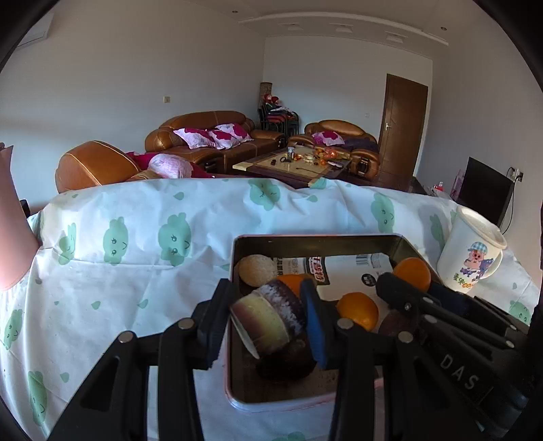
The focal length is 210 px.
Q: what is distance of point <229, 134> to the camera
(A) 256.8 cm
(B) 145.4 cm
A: A
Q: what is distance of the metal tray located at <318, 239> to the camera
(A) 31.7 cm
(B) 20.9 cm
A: B
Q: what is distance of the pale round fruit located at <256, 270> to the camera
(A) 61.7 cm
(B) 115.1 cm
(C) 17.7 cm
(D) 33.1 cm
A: C
